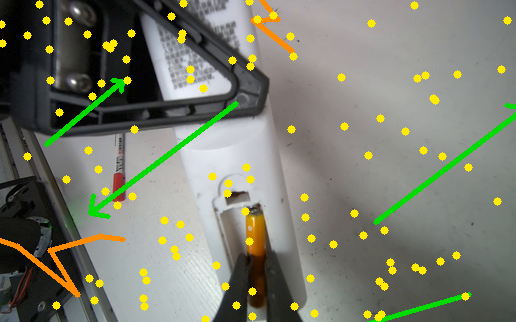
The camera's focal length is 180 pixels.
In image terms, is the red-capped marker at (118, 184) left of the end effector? yes
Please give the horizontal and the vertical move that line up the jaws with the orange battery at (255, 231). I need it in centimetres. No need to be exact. 0 cm right; 2 cm up
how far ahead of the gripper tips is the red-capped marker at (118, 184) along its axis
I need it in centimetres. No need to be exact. roughly 16 cm
